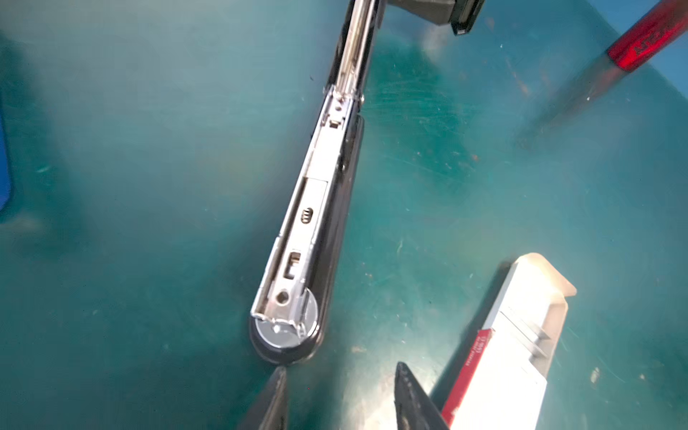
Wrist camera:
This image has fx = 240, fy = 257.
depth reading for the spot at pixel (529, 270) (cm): 16
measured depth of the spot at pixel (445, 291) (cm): 15
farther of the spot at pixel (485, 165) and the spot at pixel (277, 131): spot at pixel (485, 165)
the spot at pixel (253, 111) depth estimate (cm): 16
